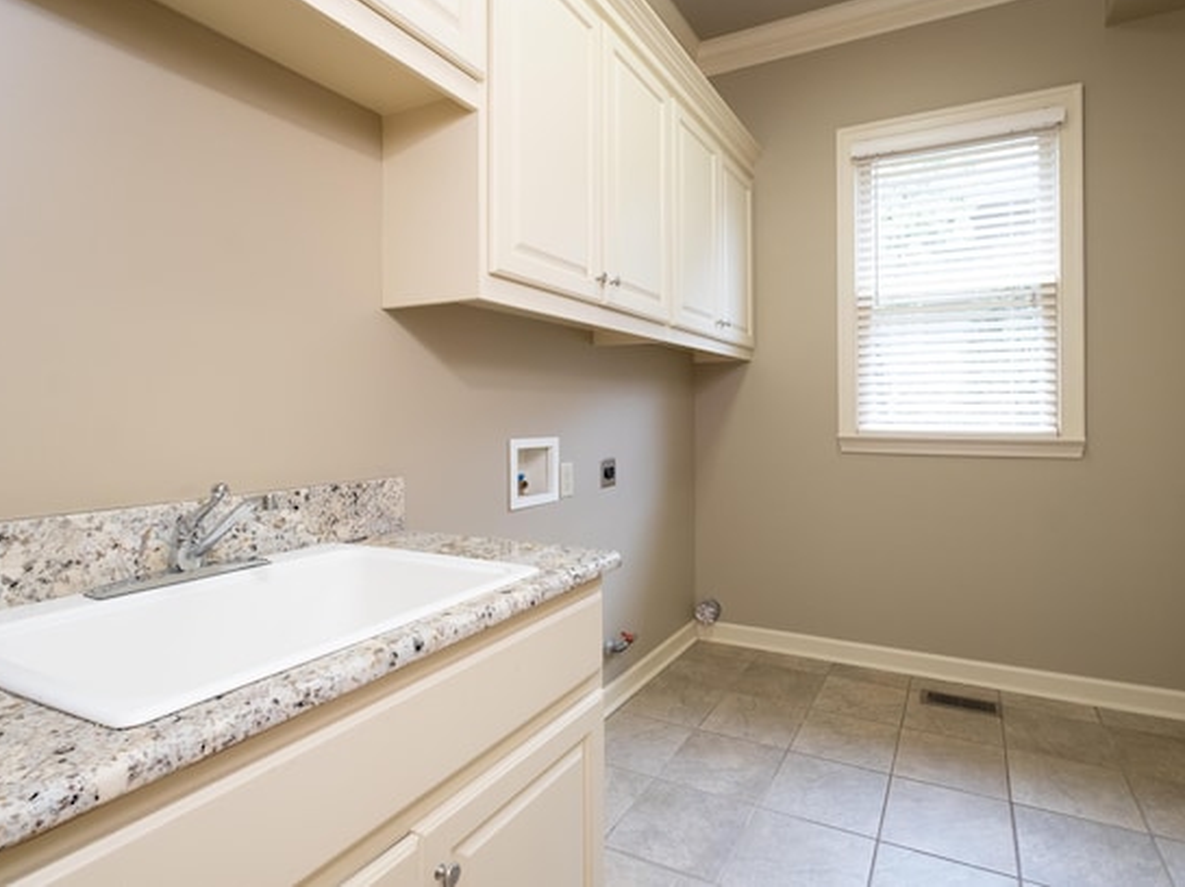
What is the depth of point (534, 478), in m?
1.846
